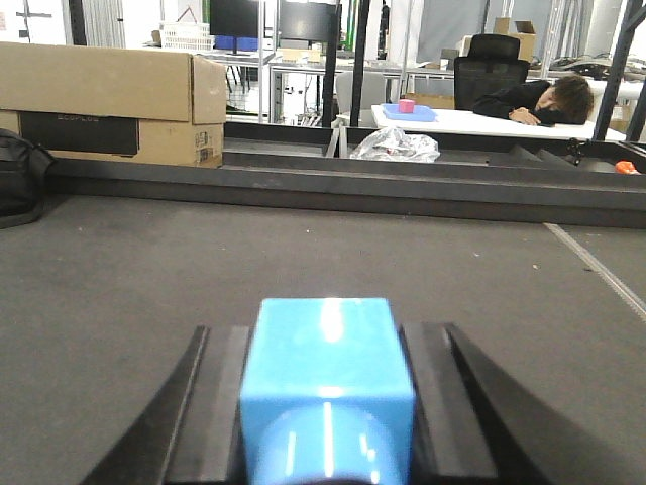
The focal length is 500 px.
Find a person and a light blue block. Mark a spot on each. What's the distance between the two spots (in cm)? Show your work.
Person: pixel (529, 96), depth ≈ 226.6 cm
Light blue block: pixel (325, 374), depth ≈ 8.8 cm
Difference across the image ≈ 111.1 cm
Depth difference = 226.6 − 8.8 = 217.8 cm
Total distance = √(difference across the image² + depth difference²) = √(111.1² + 217.8²) = 244.5 cm
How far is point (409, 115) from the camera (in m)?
2.173
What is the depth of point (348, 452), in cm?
7.5
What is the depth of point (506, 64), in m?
2.769
